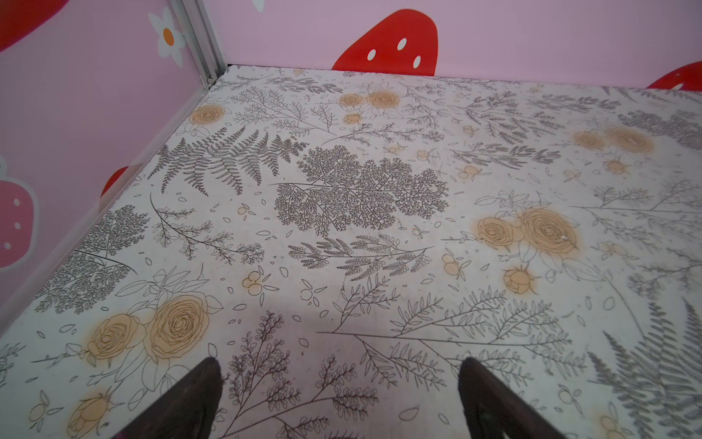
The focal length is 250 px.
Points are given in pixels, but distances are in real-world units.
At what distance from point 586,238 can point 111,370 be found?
0.327 m

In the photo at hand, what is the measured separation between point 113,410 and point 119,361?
0.024 m

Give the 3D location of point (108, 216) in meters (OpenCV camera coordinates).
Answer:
(-0.207, -0.007, 0.215)

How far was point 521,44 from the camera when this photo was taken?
0.983ft

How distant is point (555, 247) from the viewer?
0.177 meters

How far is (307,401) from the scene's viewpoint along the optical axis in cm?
13.4

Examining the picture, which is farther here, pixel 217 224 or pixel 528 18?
pixel 528 18

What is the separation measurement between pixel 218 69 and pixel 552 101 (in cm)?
42.7

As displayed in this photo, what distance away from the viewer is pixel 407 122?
0.267 m

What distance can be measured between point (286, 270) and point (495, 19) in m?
0.350

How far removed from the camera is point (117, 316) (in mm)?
165

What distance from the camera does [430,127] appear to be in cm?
25.9

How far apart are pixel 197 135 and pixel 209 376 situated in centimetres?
26.6

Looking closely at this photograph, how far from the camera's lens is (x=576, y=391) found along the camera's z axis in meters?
0.130

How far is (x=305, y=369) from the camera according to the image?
14.2cm

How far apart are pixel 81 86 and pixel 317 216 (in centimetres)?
28.5

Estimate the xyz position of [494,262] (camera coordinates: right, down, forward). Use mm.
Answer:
(105, 25, 172)

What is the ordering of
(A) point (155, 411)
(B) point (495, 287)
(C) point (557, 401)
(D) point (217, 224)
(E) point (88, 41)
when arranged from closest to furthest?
1. (A) point (155, 411)
2. (C) point (557, 401)
3. (B) point (495, 287)
4. (D) point (217, 224)
5. (E) point (88, 41)

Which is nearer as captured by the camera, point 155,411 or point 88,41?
point 155,411

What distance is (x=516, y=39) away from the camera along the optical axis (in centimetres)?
29.6

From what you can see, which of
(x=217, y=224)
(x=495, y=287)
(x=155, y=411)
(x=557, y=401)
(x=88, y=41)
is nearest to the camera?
(x=155, y=411)

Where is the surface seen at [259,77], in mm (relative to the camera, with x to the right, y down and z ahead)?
(-118, -190, 339)
